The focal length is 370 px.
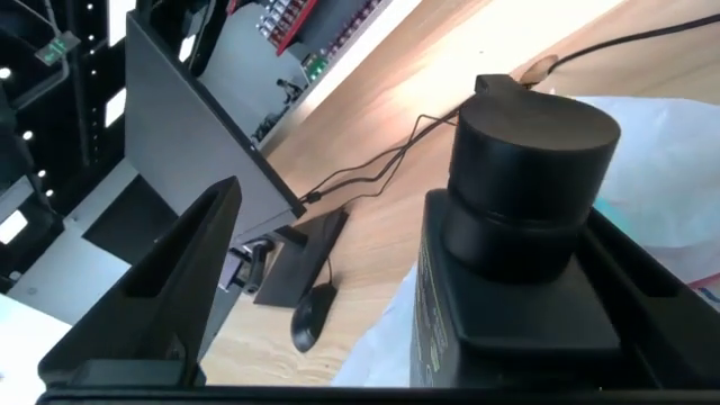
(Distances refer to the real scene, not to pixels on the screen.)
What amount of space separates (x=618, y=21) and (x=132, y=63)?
1.688 feet

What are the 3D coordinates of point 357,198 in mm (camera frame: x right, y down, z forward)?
(-3, -7, 577)

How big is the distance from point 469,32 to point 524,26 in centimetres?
5.7

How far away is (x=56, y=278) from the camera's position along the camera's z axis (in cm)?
369.7

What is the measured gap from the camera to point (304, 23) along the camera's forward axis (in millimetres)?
2038

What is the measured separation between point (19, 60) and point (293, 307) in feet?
12.107

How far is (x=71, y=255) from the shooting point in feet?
12.457

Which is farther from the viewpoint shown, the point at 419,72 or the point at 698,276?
the point at 419,72

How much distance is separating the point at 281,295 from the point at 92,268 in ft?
13.787

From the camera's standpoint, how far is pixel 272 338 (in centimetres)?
53.6

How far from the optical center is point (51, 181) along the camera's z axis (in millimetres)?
3923

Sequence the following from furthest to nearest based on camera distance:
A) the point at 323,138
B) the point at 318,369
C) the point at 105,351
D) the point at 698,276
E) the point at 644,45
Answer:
the point at 323,138
the point at 318,369
the point at 644,45
the point at 698,276
the point at 105,351

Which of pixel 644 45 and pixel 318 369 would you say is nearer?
pixel 644 45

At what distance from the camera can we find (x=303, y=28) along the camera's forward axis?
2062mm

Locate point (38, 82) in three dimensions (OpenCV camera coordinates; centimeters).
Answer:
(-270.6, -102.0, 313.8)

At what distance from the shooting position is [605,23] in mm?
346

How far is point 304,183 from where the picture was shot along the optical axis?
2.627ft

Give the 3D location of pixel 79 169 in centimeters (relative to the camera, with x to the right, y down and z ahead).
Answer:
(-317.7, -38.5, 421.0)

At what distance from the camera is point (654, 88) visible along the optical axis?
270 mm

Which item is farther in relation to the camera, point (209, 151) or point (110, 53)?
point (110, 53)

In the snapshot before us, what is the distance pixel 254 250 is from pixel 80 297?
12.985 feet

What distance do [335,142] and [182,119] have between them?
273 mm

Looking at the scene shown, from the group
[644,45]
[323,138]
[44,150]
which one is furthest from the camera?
[44,150]
